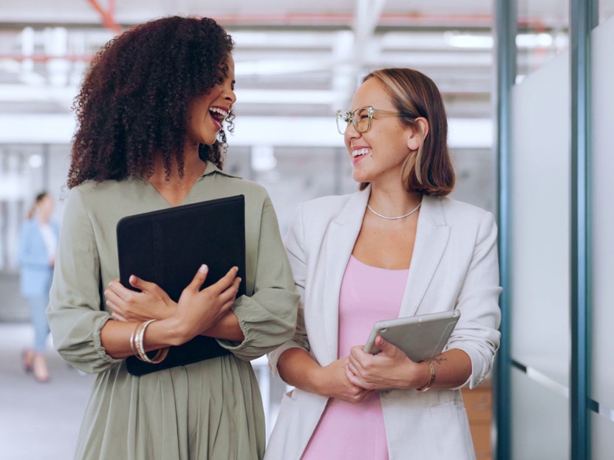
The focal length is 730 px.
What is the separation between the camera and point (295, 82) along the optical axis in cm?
1025

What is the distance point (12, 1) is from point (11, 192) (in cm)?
361

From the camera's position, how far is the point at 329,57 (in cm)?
814

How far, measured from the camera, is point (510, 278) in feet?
9.23

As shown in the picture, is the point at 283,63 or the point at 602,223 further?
the point at 283,63

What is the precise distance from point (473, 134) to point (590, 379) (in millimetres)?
7922

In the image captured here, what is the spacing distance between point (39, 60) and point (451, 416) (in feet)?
25.2

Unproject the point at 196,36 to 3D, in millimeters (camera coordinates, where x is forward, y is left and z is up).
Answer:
(1436, 216, 379)

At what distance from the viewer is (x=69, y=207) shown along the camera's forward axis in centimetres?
140

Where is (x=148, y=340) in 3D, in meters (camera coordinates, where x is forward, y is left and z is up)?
(1.29, 0.27, -0.19)

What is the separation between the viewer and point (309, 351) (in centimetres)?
161

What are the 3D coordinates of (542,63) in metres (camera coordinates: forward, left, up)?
(2.50, -0.82, 0.58)

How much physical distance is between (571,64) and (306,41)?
6637 millimetres

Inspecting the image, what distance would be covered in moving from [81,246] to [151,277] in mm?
167

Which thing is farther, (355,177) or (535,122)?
(535,122)

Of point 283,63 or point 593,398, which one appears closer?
point 593,398

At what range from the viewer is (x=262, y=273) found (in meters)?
1.46

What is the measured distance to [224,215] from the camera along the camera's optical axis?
132 cm

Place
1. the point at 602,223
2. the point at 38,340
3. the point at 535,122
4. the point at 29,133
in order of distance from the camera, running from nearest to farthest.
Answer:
the point at 602,223, the point at 535,122, the point at 38,340, the point at 29,133

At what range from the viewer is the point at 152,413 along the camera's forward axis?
1397 millimetres

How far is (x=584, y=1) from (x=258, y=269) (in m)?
1.34

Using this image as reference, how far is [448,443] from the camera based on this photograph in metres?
1.51

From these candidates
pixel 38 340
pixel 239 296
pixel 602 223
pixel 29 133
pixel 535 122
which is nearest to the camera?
pixel 239 296
